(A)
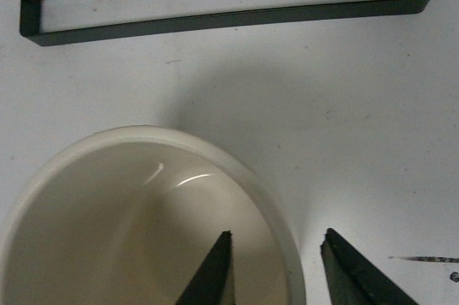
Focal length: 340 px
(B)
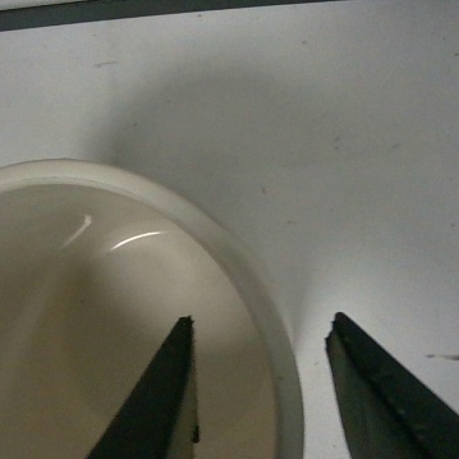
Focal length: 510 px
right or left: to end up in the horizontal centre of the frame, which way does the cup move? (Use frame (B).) right
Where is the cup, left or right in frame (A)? left
